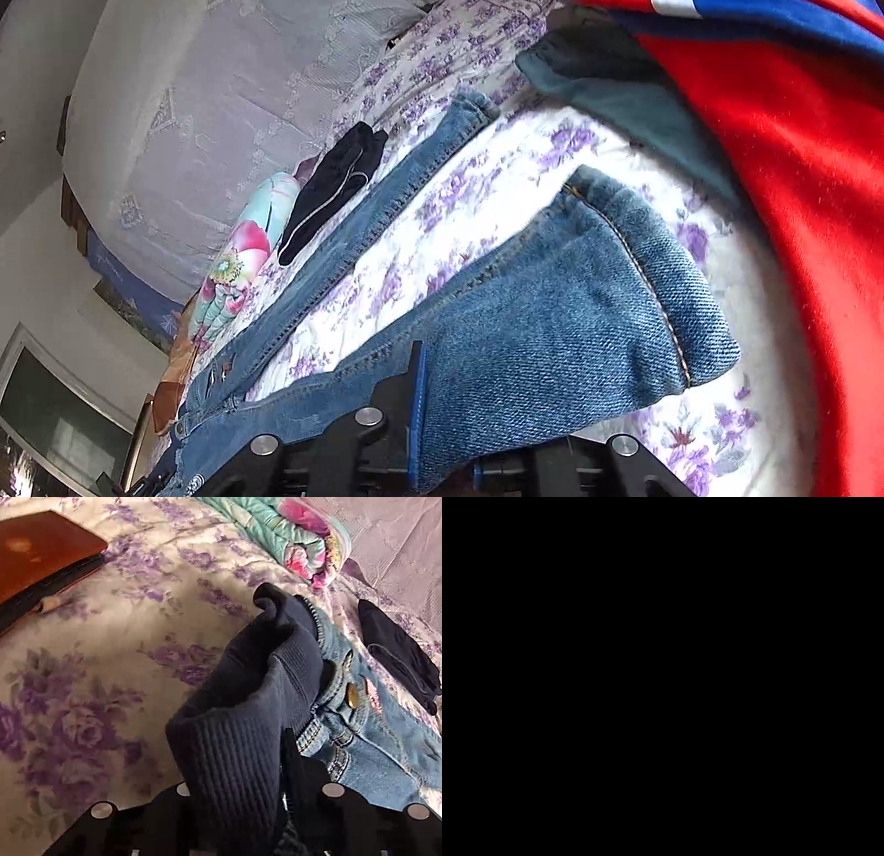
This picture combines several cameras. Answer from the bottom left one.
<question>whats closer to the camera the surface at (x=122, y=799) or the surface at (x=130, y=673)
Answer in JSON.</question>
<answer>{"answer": "surface at (x=122, y=799)"}</answer>
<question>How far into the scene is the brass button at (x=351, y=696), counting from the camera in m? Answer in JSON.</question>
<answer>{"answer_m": 0.166}</answer>
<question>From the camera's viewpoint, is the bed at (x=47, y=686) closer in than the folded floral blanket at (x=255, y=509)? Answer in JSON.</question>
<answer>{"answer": true}</answer>
